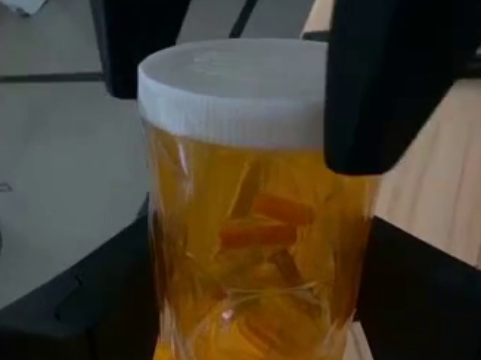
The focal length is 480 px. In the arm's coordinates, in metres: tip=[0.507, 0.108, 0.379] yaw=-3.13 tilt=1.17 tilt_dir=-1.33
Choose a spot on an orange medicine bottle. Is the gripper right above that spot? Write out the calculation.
Orange medicine bottle: pixel (254, 269)
Where the gripper would land: (264, 237)
Error right in the picture ≈ 0.007 m (measured in the arm's xy plane; from this camera angle, the point appears left of the landing spot)
Error up in the picture ≈ -0.022 m
Picture right, in the arm's axes = (cos(yaw), sin(yaw)) = (cos(-3.13), sin(-3.13)) = (-1.000, -0.012)
Picture up, in the arm's axes = (-sin(yaw), cos(yaw)) = (0.012, -1.000)
Move = error right · picture right + error up · picture up = 0.007 · (-1.000, -0.012) + (-0.022) · (0.012, -1.000) = (-0.007, 0.022) m
Goal = tip + move = (0.507, 0.108) + (-0.007, 0.022) = (0.500, 0.130) m
Distance to move = √((-0.007)² + 0.022²) = 0.023 m
Lined up (within 0.02 m)? 0.023 ≥ 0.02, so no
